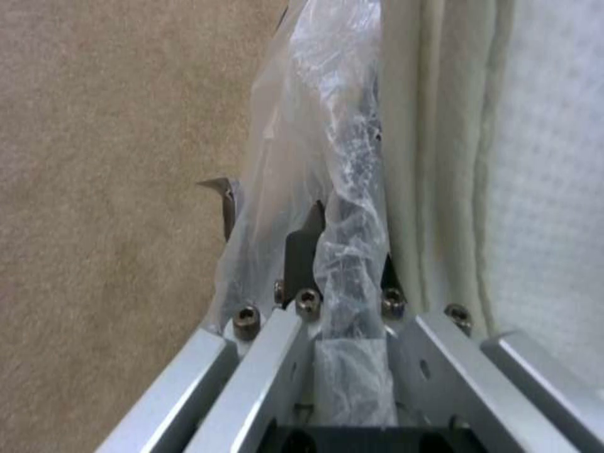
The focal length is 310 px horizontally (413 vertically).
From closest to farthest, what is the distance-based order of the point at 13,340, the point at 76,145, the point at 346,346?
the point at 346,346 → the point at 13,340 → the point at 76,145

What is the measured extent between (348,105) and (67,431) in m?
0.351

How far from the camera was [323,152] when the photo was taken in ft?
0.431

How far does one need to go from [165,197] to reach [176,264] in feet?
0.221

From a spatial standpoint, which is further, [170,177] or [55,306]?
[170,177]

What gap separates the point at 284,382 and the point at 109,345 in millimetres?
323

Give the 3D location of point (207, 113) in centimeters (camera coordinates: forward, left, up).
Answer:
(44.9, 13.9, 12.7)

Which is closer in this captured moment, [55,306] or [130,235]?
[55,306]

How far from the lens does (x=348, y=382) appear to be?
9.0 cm

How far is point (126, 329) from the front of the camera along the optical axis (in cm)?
33.5

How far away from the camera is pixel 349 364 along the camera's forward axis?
3.61 inches

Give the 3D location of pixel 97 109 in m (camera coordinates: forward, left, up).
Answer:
(0.380, 0.256, 0.112)

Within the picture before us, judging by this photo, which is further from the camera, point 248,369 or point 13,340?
point 13,340

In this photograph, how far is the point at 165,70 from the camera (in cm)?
43.6

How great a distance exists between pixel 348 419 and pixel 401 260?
0.168ft

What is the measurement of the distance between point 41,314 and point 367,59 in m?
0.361

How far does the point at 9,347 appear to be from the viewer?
0.948ft

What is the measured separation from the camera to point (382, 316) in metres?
0.107

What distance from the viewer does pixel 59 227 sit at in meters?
0.331

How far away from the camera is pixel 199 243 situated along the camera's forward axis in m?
0.395

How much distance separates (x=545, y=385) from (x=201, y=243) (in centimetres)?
37.7

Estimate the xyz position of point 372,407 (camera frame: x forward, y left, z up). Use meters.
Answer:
(0.088, -0.020, -0.039)

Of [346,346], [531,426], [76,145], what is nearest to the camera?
[531,426]
